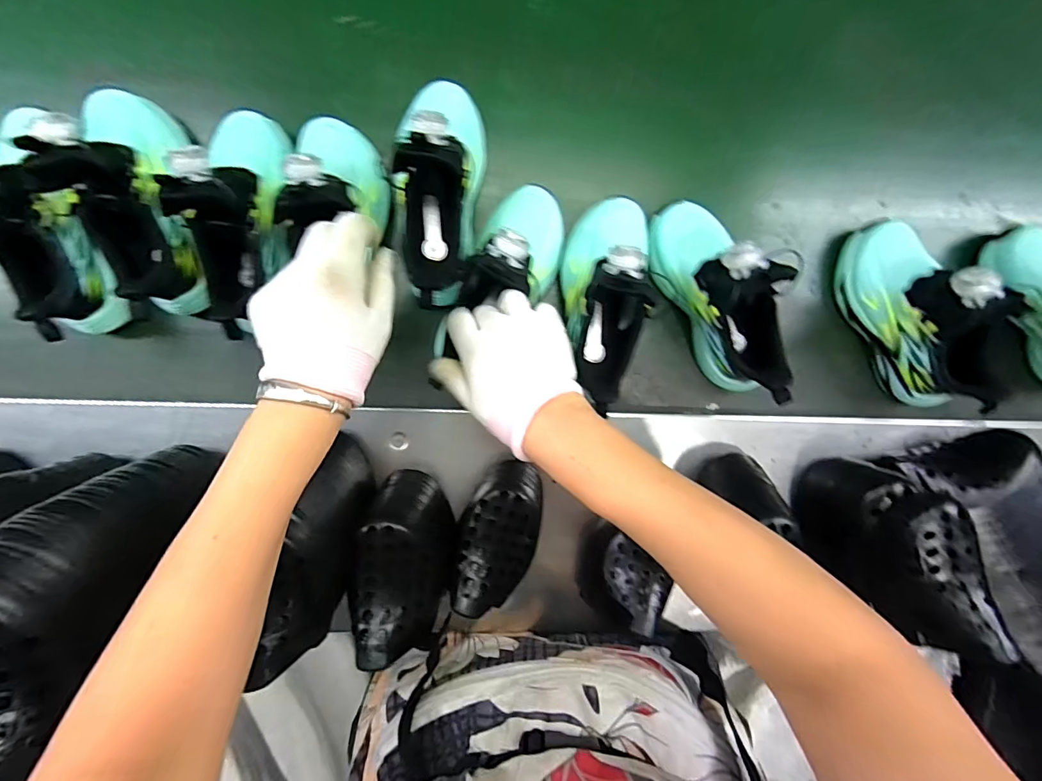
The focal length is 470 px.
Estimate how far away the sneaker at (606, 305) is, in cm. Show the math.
Edge pixels: (593, 204), (614, 402)
Actual size parallel to the image plane ≈ 17.8 cm
Apparent size = √((614 − 593)² + (402 − 204)²) = 199 px
Distance = focal length × actual size ÷ apparent size = 470 × 17.8 ÷ 199 = 42.0 cm
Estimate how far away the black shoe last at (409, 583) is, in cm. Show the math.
Edge pixels: (414, 469), (381, 670)
Actual size parallel to the image plane ≈ 18.3 cm
Apparent size = √((414 − 381)² + (670 − 469)²) = 204 px
Distance = focal length × actual size ÷ apparent size = 470 × 18.3 ÷ 204 = 42.2 cm
